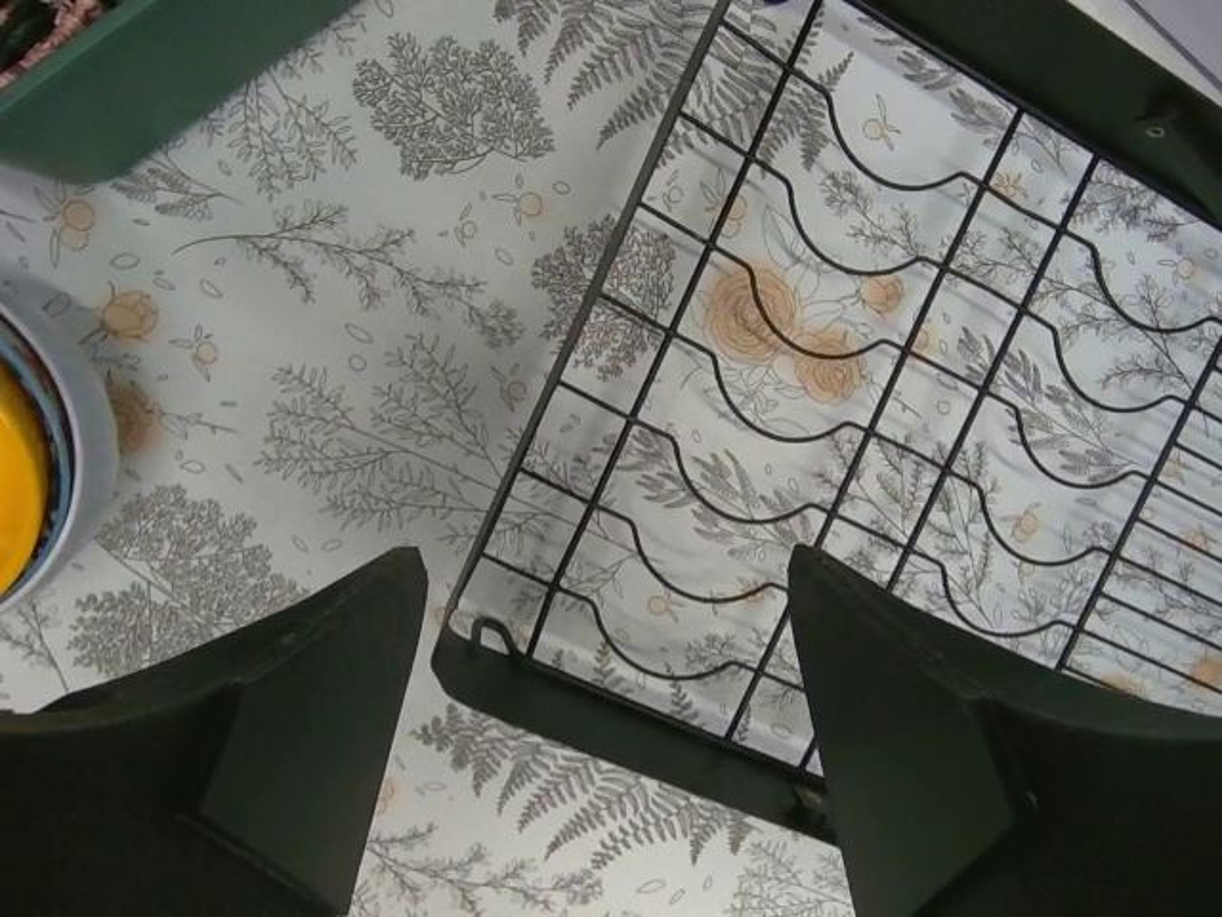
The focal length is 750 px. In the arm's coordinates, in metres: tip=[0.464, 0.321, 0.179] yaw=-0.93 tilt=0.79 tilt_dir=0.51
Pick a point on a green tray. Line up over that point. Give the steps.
Green tray: pixel (155, 65)
Going straight down, the gripper lands at: (559, 478)
Gap right in the image ~ -0.120 m
Gap up in the image ~ 0.130 m
Image right, in the arm's axes = (cos(yaw), sin(yaw)) = (cos(-0.93), sin(-0.93)) = (0.598, -0.802)
Image up, in the arm's axes = (-sin(yaw), cos(yaw)) = (0.802, 0.598)
Move = gap right * image right + gap up * image up = -0.120 * (0.598, -0.802) + 0.130 * (0.802, 0.598) = (0.033, 0.174) m
Target = tip + move = (0.464, 0.321) + (0.033, 0.174) = (0.497, 0.495) m
Length of the move = sqrt(0.033**2 + 0.174**2) = 0.177 m
Lined up before the move (within 0.02 m)? 0.177 >= 0.02, so no
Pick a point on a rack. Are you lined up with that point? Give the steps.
Rack: pixel (982, 310)
Going straight down, the gripper lands at: (559, 478)
Gap right in the image ~ 0.183 m
Gap up in the image ~ 0.071 m
Image right, in the arm's axes = (cos(yaw), sin(yaw)) = (cos(-0.93), sin(-0.93)) = (0.598, -0.802)
Image up, in the arm's axes = (-sin(yaw), cos(yaw)) = (0.802, 0.598)
Move = gap right * image right + gap up * image up = 0.183 * (0.598, -0.802) + 0.071 * (0.802, 0.598) = (0.166, -0.104) m
Target = tip + move = (0.464, 0.321) + (0.166, -0.104) = (0.630, 0.217) m
Length of the move = sqrt(0.166**2 + (-0.104)**2) = 0.196 m
Lined up (within 0.02 m)? 0.196 >= 0.02, so no
